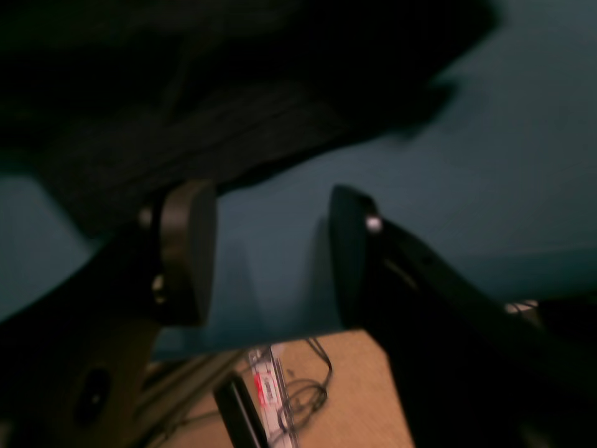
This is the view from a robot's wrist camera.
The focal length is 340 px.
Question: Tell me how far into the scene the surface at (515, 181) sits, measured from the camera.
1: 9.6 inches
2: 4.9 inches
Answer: 2: 4.9 inches

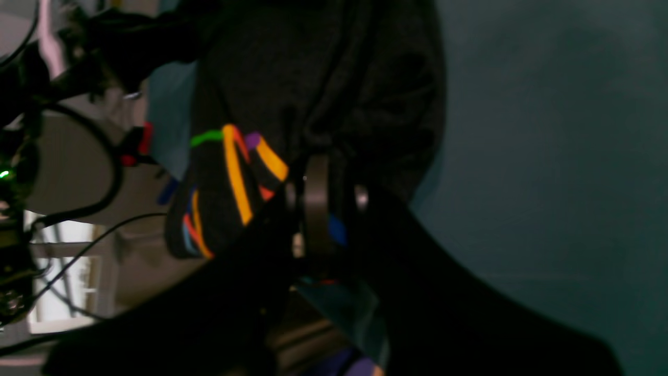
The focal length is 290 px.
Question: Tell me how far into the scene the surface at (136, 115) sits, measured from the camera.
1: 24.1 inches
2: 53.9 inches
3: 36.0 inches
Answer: 1: 24.1 inches

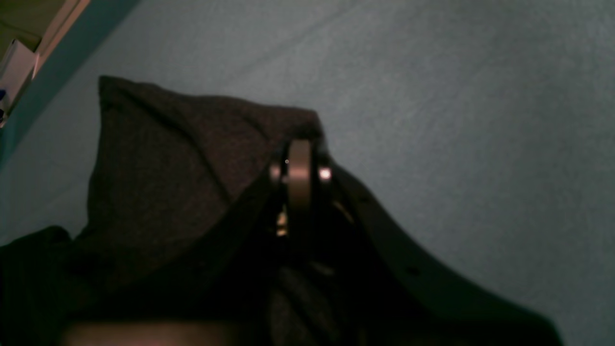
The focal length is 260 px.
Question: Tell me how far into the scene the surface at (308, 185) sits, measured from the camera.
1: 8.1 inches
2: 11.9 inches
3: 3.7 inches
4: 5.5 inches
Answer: 3: 3.7 inches

